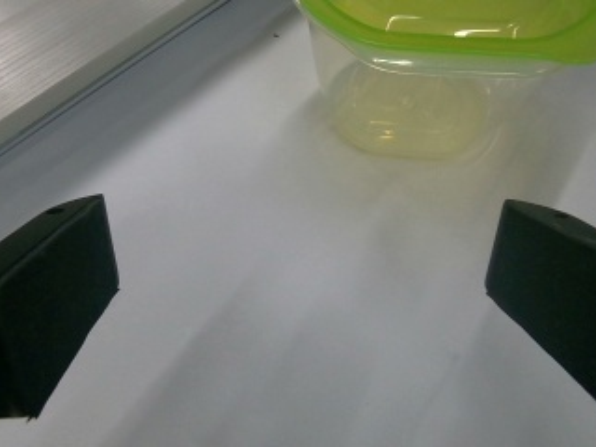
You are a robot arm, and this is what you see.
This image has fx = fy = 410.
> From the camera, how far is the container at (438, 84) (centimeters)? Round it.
19 cm
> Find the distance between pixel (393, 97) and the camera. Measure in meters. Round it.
0.19 m
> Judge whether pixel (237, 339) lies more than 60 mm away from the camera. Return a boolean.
True
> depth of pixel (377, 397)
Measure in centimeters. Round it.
12 cm
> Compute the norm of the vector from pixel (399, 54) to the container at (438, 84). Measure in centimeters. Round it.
10 cm
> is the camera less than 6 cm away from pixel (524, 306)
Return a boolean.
False
